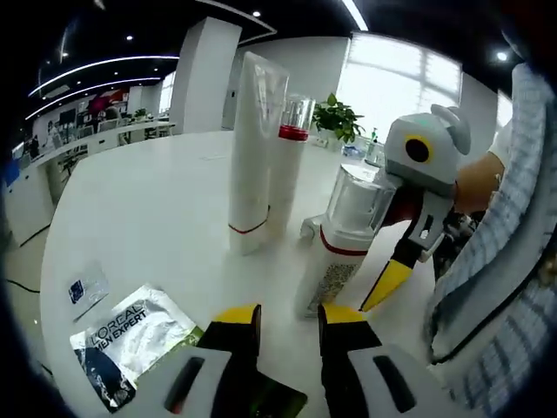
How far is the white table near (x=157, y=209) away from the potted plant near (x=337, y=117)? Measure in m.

around 1.125 metres

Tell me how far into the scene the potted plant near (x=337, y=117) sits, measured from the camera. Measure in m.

around 1.000 metres

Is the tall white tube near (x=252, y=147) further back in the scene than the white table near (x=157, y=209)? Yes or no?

no

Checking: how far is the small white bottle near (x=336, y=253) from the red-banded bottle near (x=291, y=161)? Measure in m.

around 0.119 metres

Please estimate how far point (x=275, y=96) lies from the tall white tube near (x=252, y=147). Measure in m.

around 0.050 metres

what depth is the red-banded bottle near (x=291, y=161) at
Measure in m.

around 0.181 metres

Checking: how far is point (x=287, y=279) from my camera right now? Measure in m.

around 0.175 metres

